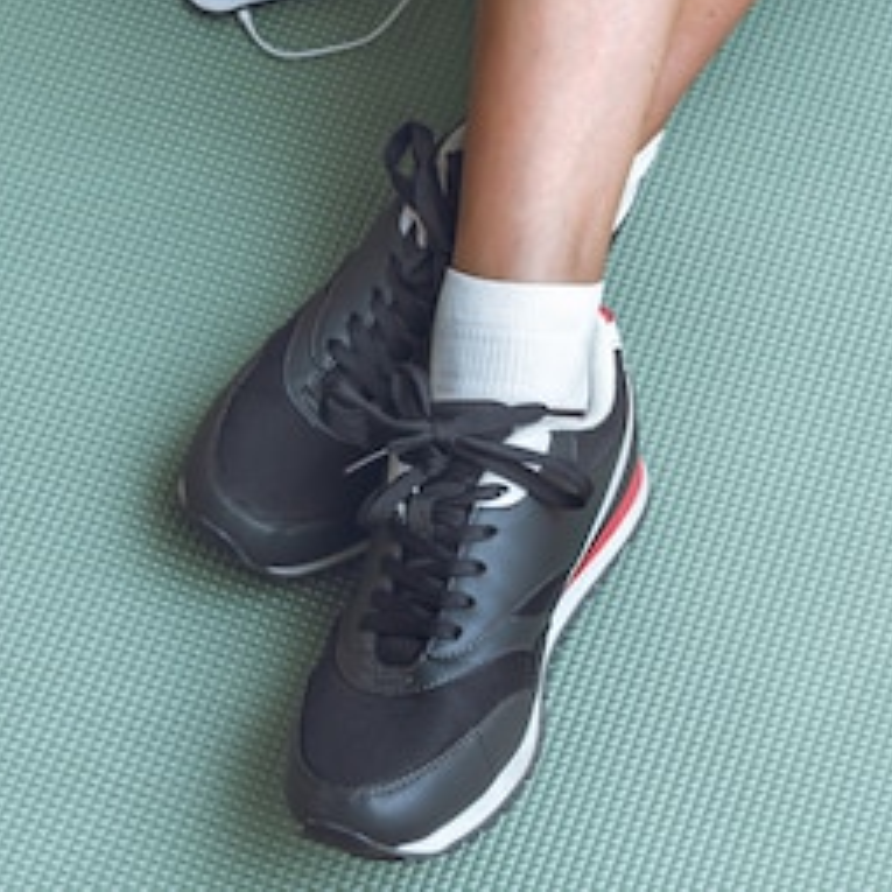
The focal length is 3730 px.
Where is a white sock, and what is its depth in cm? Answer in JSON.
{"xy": [515, 341], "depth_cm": 157.2}
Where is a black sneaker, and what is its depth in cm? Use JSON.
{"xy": [459, 613], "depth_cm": 158.3}
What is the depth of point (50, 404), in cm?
170.3
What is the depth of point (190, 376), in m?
1.712
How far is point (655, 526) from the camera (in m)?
1.687
